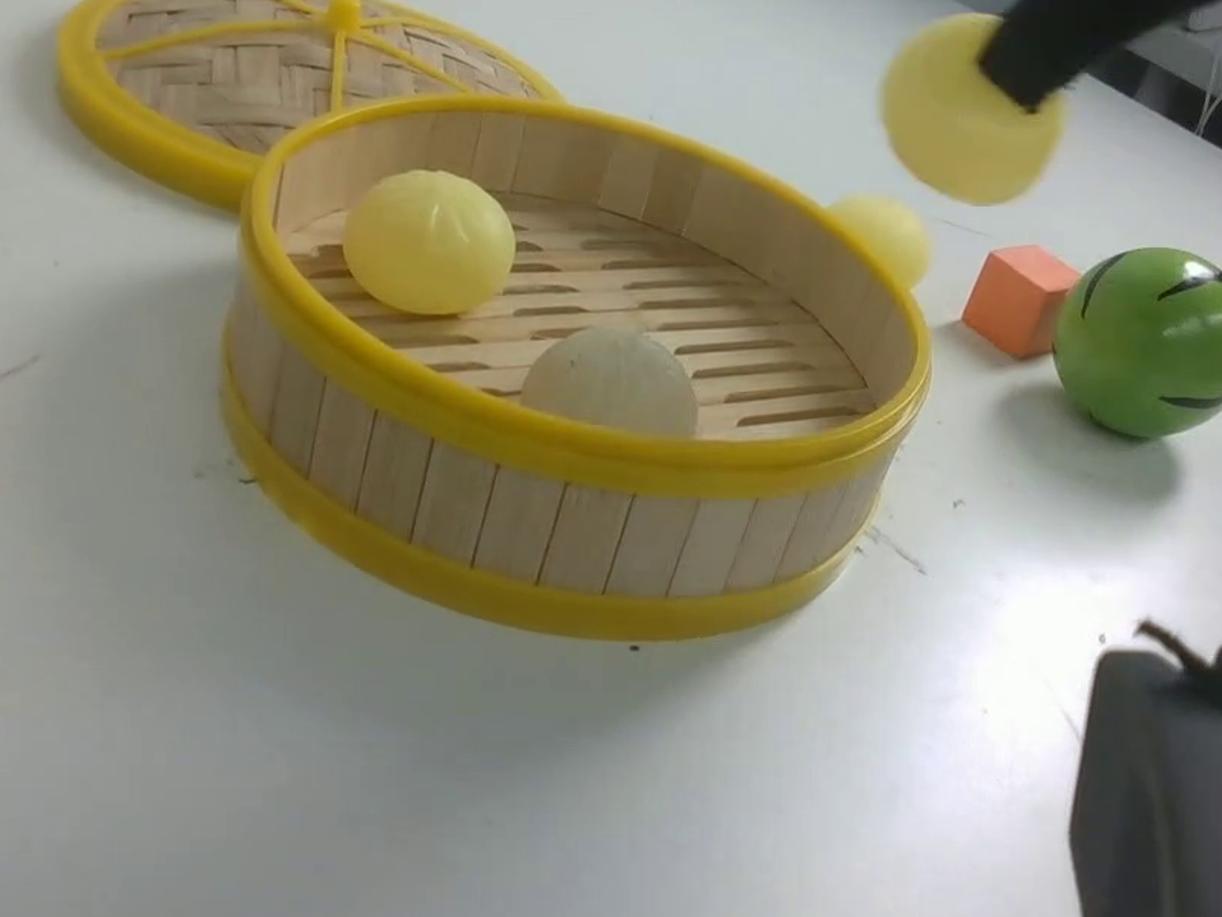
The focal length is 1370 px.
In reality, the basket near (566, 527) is 197 mm wide.
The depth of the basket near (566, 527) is 364 mm.
